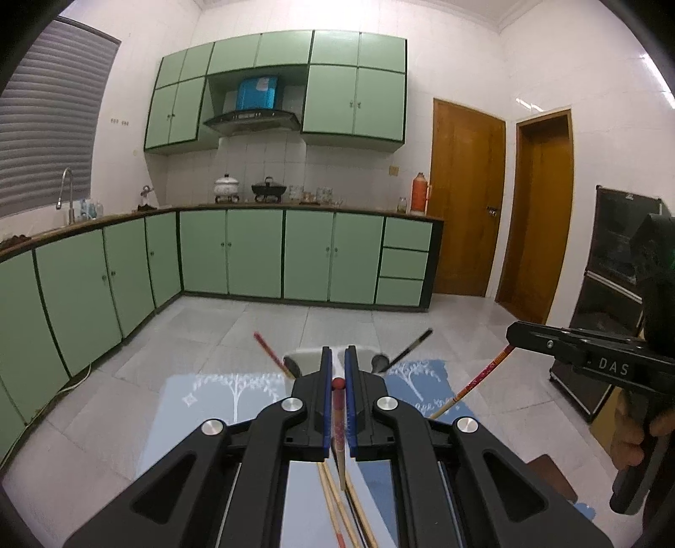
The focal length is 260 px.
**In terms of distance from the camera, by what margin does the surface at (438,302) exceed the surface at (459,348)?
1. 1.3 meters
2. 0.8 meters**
2

